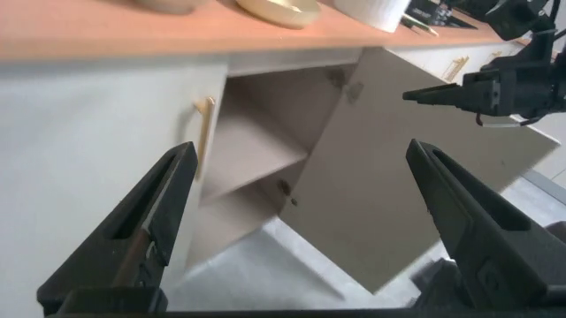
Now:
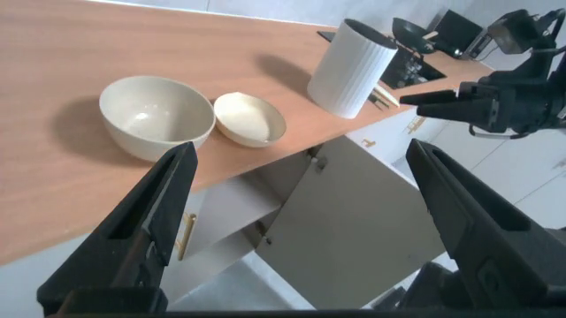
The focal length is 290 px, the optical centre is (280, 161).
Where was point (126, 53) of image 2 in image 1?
out of view
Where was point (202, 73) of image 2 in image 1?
out of view
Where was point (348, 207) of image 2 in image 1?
[388, 140]
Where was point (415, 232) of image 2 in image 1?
[475, 157]
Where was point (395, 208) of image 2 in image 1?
[448, 130]
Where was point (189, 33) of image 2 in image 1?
out of view
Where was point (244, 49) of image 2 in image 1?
out of view
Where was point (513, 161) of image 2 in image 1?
[551, 130]
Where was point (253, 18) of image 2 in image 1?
out of view
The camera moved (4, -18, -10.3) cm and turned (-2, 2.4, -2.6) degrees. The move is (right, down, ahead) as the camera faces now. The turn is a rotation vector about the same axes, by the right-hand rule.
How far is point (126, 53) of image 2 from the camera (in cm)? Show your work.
In image 1: out of view, so can't triangulate
Depth by eye ≈ 55.4 cm
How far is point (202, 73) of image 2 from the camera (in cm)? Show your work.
In image 1: out of view, so can't triangulate
Depth by eye ≈ 60.8 cm
